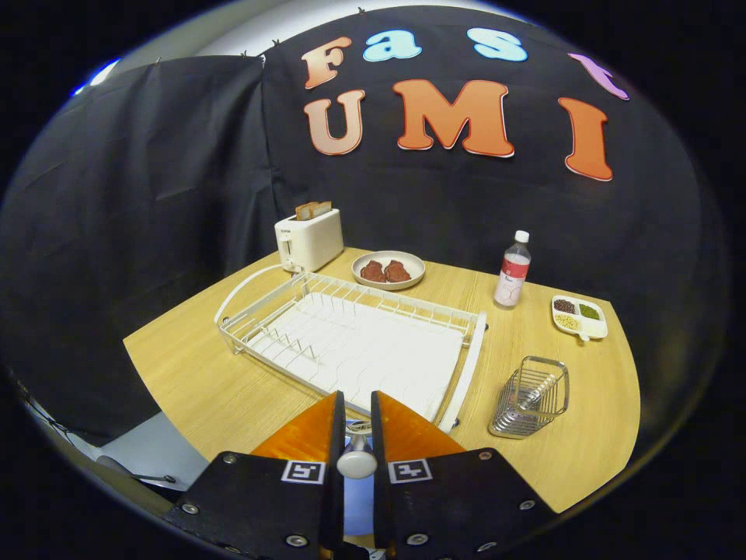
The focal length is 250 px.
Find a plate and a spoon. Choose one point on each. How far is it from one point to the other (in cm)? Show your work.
Plate: at (417, 269), depth ~ 65.8 cm
Spoon: at (537, 393), depth ~ 25.8 cm
Offset in the image plane ~ 24.5 cm
Depth offset = 65.8 - 25.8 = 40.0 cm
Straight-line distance = sqrt(offset in the image plane**2 + depth offset**2) = sqrt(24.5**2 + 40.0**2) = 46.9 cm
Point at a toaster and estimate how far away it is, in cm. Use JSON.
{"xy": [309, 240], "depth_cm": 61.5}
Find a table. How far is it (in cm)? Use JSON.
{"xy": [224, 389], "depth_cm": 33.8}
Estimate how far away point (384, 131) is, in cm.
66.7
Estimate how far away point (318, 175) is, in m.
0.92
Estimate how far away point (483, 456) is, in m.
0.06
